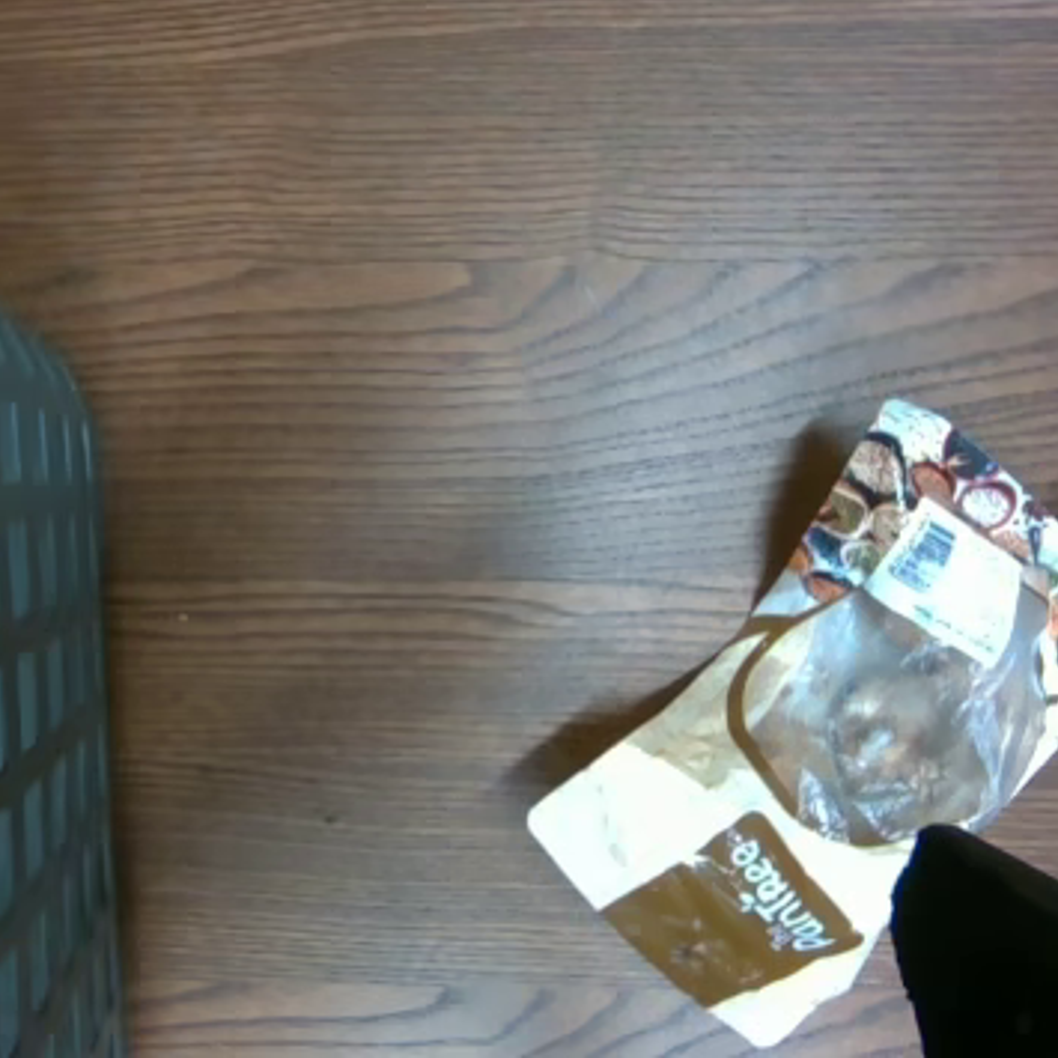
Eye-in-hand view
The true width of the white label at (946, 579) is 0.048 m.
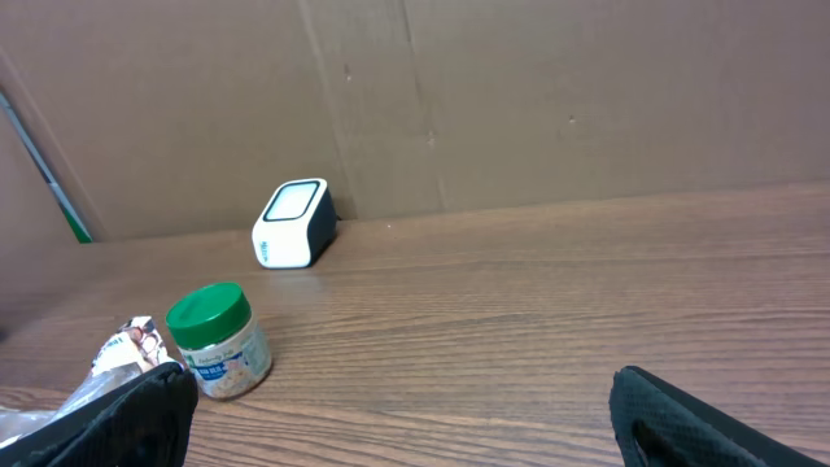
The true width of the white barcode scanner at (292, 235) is 0.120 m.
